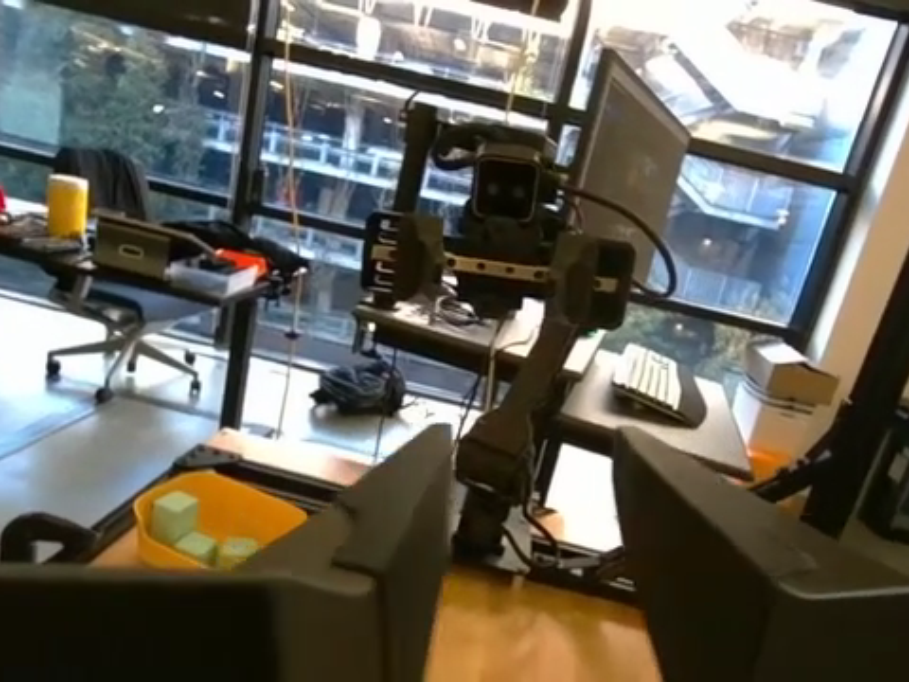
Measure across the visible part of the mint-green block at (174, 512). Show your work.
True size ≈ 4.9 cm
Edge pixels: (171, 545), (177, 492)
Apparent size = √((177 − 171)² + (545 − 492)²) = 53 px
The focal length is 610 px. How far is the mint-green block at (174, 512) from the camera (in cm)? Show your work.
Depth = focal length × true size ÷ apparent size = 610 × 4.9 ÷ 53 = 56.4 cm
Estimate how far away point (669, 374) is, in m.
1.383
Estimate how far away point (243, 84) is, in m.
3.292
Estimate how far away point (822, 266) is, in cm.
315.7
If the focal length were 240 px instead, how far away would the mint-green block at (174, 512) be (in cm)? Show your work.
Depth = focal length × true size ÷ apparent size = 240 × 4.9 ÷ 53 = 22.2 cm
